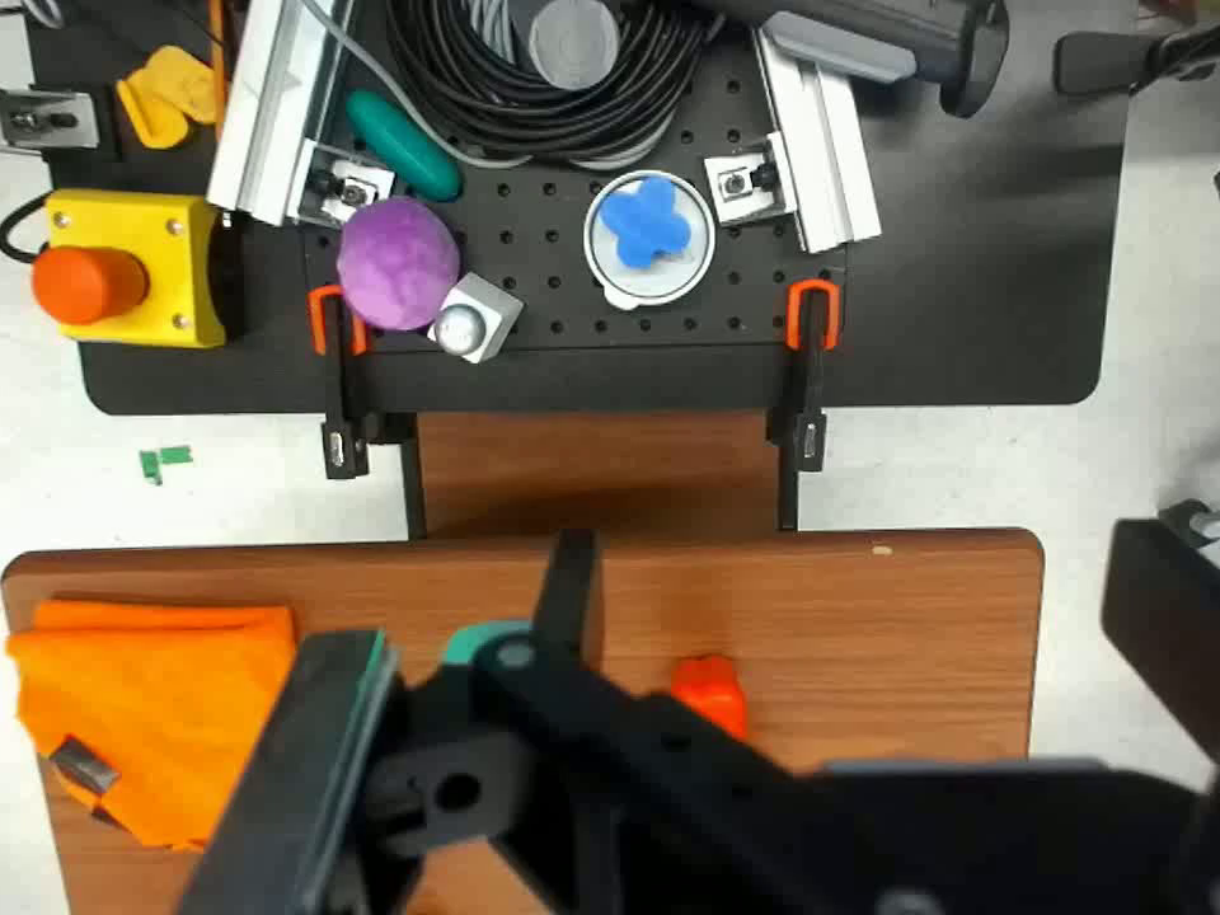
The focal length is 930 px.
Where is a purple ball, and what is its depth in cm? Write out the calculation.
Position in the image: (400, 252)
Edges: (398, 197), (398, 329)
Span in the image = 329 - 197 = 132 px
Real span ≈ 6.7 cm
Distance = focal length × real span / span in the image = 930 × 6.7 / 132 = 47.2 cm
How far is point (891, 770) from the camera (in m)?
0.098
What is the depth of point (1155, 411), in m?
1.300
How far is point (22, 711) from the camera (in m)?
0.532
